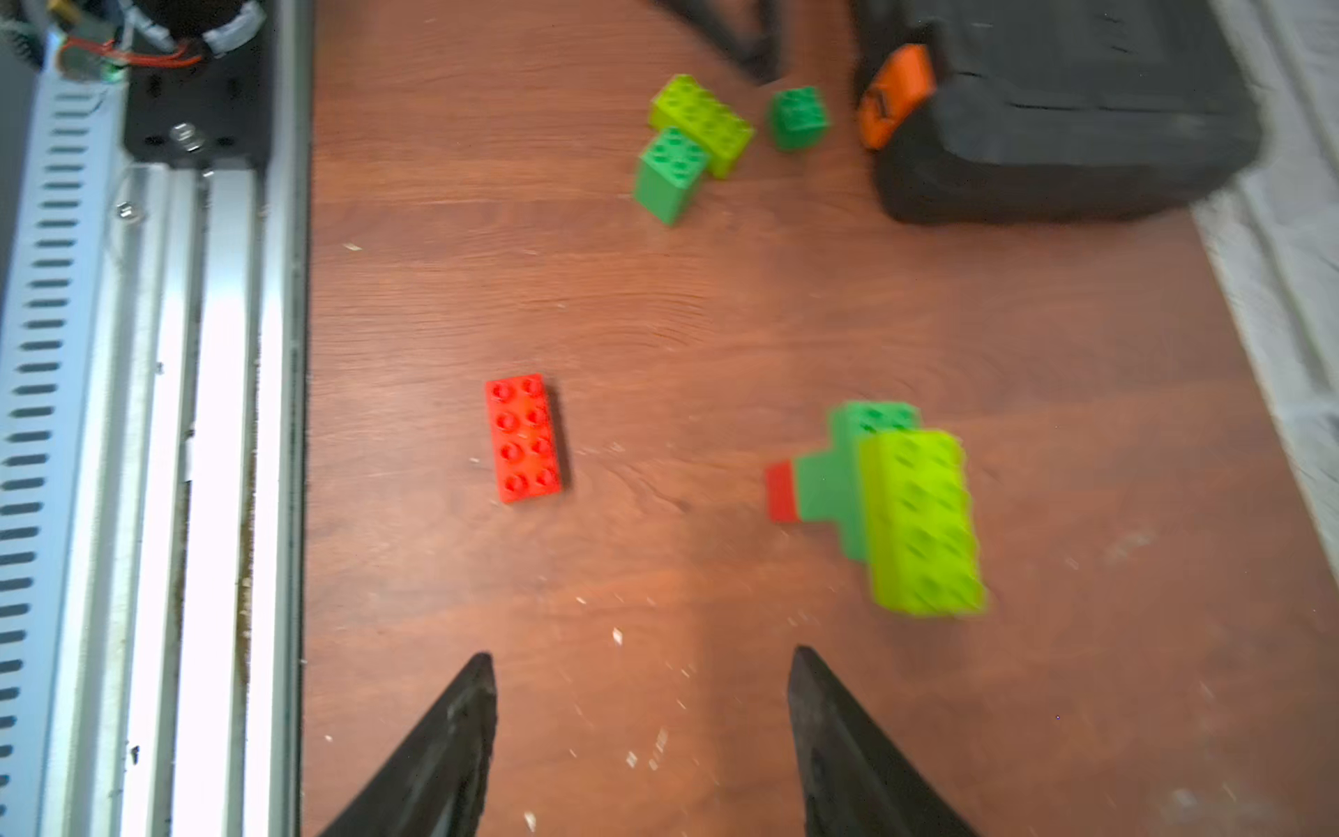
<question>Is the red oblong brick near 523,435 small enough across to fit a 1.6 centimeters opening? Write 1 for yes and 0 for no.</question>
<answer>0</answer>
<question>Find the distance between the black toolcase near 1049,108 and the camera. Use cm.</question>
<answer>The depth is 29.5 centimeters.</answer>
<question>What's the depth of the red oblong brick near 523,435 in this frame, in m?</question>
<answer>The camera is 0.253 meters from the red oblong brick near 523,435.</answer>
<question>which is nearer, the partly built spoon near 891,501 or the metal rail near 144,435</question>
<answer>the partly built spoon</answer>
